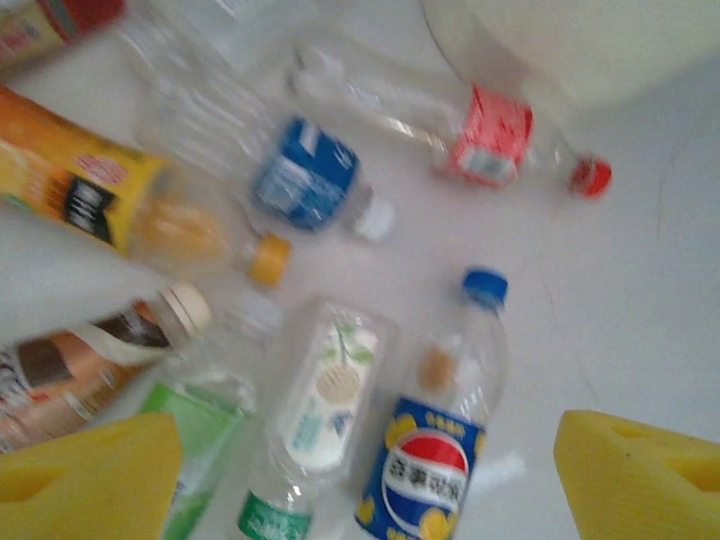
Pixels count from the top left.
> Swinging the camera left or right would put the bottle at (486, 140) closer to the centre of view. Which is it?
Right.
> Suppose the right side of the image were blacked out. Would the bottle at (486, 140) be hidden?
Yes.
